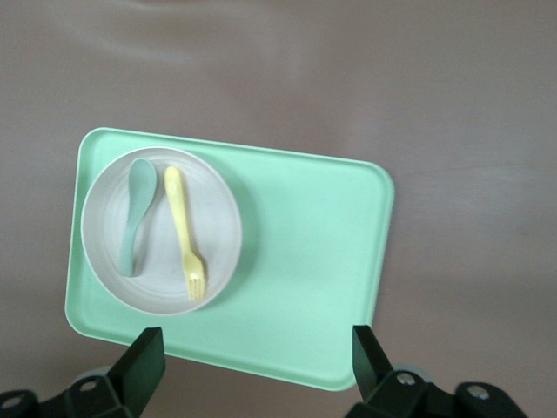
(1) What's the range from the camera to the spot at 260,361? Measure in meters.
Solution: About 0.405 meters
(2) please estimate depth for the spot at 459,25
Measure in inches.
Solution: About 13.9 inches
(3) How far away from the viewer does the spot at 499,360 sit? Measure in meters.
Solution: About 0.370 meters
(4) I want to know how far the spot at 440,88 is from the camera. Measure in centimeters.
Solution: About 36.0 centimeters
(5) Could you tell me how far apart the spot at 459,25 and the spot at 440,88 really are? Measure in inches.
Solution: About 2.6 inches
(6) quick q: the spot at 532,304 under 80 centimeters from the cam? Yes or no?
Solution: Yes
